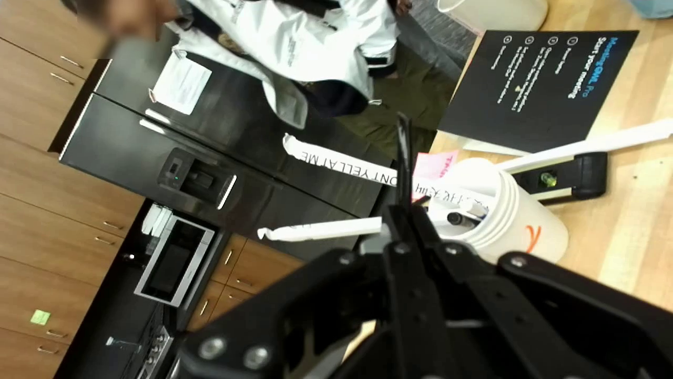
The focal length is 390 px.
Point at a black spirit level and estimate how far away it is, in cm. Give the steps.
Location: (565, 177)
Opposite edges: (560, 163), (567, 201)
Apparent size = √((567 − 560)² + (201 − 163)²) = 39 px
Physical size ≈ 4.1 cm
Distance = focal length × physical size ÷ apparent size = 390 × 4.1 ÷ 39 = 41.0 cm
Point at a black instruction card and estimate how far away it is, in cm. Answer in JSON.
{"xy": [541, 78], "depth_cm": 46.3}
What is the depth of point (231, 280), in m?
2.515
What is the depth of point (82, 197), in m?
2.316
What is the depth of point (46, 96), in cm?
211.2
